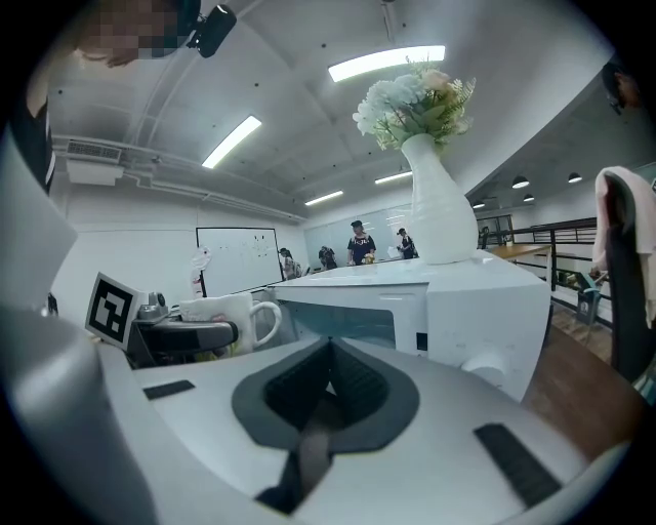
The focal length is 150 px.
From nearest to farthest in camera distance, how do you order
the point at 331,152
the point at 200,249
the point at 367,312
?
the point at 367,312
the point at 200,249
the point at 331,152

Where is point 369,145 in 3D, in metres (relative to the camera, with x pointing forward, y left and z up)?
(3.433, -1.008, 3.089)

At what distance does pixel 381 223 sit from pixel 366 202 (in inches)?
35.20

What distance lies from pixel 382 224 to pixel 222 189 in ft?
15.184

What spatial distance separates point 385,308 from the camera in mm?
173

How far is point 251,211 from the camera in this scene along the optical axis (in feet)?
13.727

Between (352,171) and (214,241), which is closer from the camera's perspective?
(214,241)

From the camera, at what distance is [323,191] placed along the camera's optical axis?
532.2 cm

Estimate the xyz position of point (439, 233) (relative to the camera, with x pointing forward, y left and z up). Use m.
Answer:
(0.195, -0.156, 0.042)

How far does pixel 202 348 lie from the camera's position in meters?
0.118

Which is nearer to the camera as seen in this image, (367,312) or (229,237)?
(367,312)

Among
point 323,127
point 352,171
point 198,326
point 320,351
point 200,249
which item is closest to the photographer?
point 320,351

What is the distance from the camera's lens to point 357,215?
5.097m

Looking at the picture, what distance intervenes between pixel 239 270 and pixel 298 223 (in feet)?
13.718

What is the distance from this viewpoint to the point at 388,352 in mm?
82

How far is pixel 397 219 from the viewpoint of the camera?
4.583m

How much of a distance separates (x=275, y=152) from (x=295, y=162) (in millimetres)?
713

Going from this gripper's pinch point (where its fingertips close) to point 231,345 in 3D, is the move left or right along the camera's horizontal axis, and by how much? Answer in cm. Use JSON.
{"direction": "left", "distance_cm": 10.6}

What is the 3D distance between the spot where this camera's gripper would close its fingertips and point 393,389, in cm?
6.4

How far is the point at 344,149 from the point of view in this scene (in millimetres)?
3558

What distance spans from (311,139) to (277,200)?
218.1 centimetres

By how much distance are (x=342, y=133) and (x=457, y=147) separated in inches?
112.17

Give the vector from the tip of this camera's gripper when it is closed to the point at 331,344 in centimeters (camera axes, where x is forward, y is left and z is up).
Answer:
(-0.8, -0.7, -0.2)

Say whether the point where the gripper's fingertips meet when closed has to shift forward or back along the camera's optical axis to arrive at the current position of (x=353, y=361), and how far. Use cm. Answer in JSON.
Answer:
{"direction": "back", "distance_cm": 2.7}

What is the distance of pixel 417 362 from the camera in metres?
0.067

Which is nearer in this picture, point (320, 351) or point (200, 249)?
point (320, 351)

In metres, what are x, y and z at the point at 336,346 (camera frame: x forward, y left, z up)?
(0.095, -0.004, -0.055)
